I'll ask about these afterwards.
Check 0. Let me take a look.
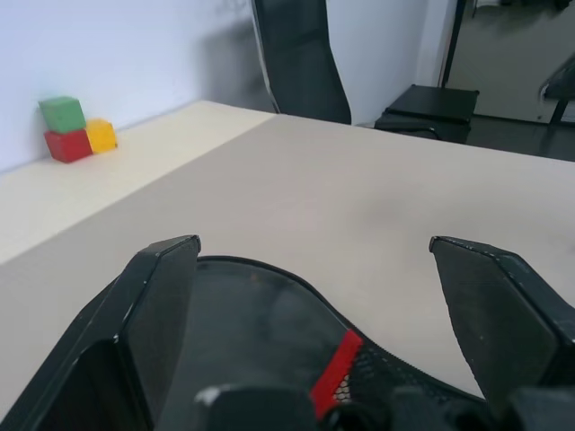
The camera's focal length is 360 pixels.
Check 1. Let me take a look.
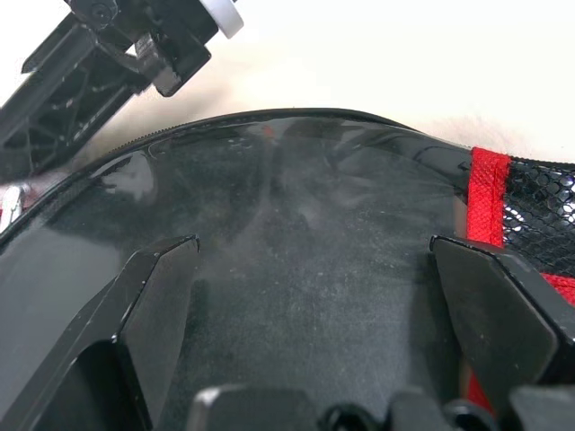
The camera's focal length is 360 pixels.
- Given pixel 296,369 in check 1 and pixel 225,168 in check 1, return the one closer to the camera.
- Pixel 296,369 in check 1.
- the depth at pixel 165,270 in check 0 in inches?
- Around 3.0 in.
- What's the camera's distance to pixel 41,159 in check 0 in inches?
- Around 21.9 in.
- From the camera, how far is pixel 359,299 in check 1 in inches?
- Around 4.0 in.
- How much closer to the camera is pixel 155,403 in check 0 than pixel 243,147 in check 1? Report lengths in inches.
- 2.9 in.
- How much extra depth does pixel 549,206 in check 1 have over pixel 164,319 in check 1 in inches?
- Around 1.2 in.
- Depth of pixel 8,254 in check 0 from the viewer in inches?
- Around 13.7 in.
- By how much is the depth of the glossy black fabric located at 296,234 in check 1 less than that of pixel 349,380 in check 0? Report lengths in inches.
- 3.6 in.
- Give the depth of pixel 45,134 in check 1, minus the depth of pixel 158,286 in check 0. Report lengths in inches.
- 2.0 in.
